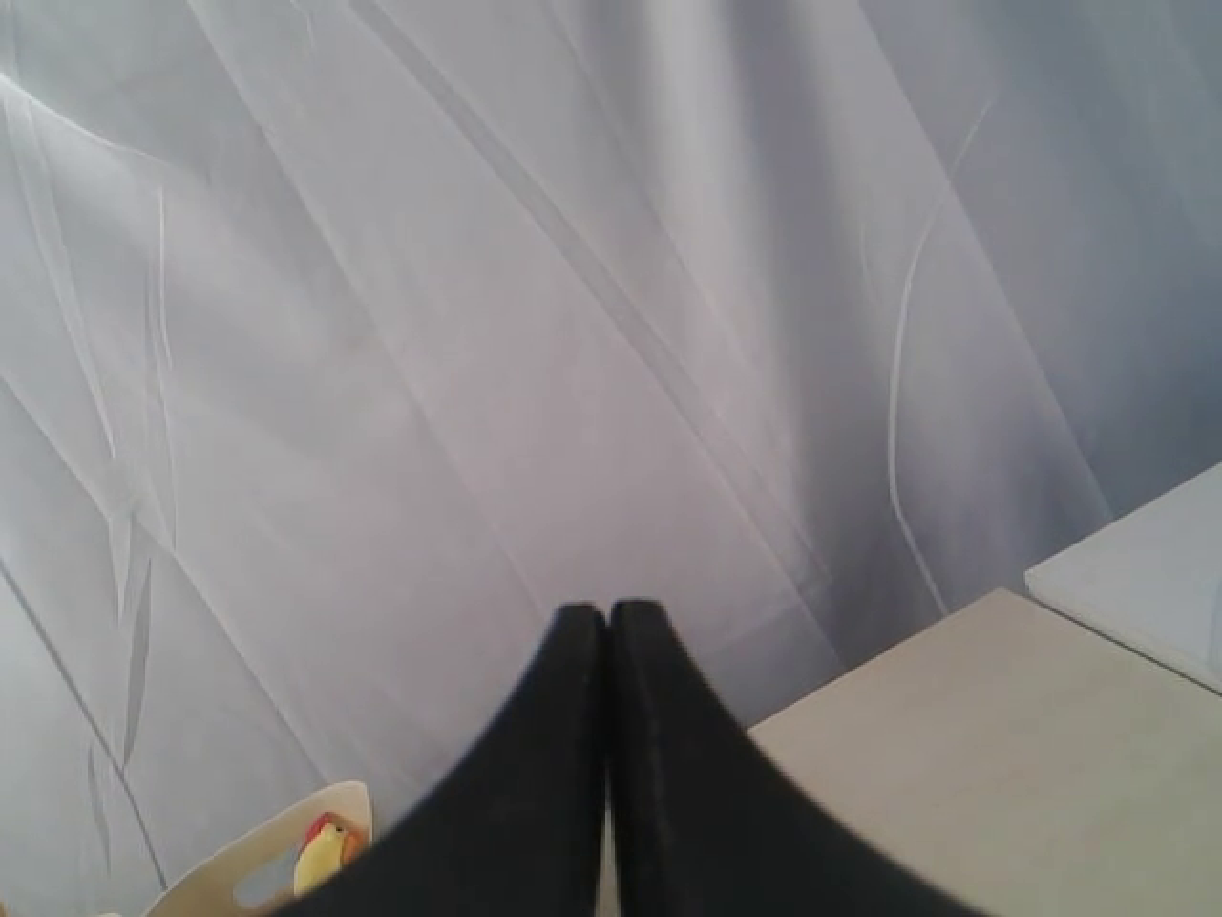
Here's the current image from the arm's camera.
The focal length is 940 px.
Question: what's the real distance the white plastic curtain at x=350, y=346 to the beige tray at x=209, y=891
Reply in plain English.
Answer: It's about 43.6 cm.

